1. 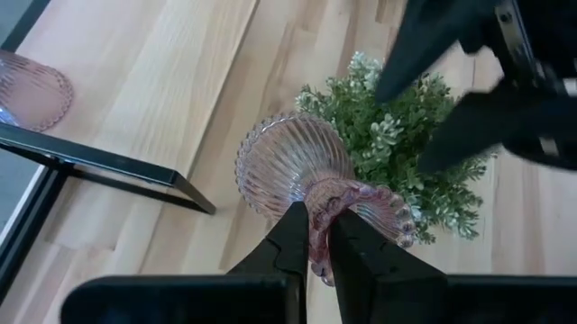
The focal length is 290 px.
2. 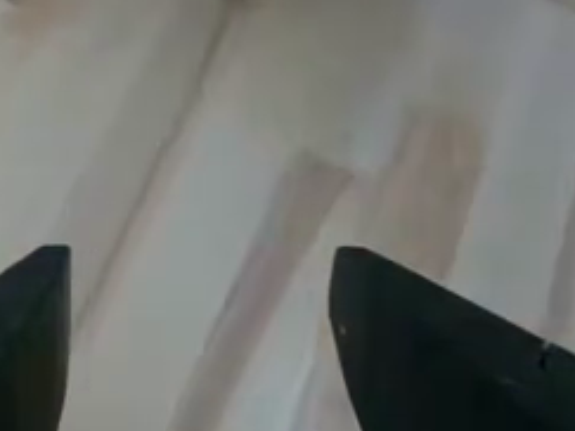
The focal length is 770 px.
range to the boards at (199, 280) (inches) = 14
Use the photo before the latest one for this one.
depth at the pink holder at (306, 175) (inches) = 5
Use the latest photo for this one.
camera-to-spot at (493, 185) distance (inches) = 15
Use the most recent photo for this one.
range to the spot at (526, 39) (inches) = 17
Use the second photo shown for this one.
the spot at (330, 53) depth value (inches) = 16
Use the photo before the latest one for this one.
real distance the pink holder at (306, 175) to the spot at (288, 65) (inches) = 15
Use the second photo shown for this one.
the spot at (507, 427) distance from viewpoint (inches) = 3
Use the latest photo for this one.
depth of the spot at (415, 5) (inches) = 17
